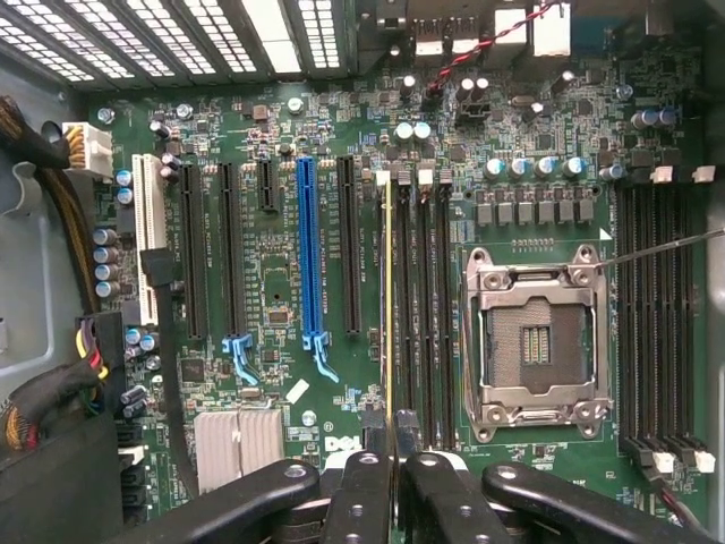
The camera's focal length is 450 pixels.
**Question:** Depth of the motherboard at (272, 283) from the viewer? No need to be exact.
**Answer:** 24 centimetres

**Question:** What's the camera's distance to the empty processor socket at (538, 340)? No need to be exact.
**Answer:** 23 centimetres

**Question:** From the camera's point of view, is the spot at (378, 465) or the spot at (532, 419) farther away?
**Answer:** the spot at (532, 419)

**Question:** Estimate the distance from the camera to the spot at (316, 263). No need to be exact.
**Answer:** 23 centimetres

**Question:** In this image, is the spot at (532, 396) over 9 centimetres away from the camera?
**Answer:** yes

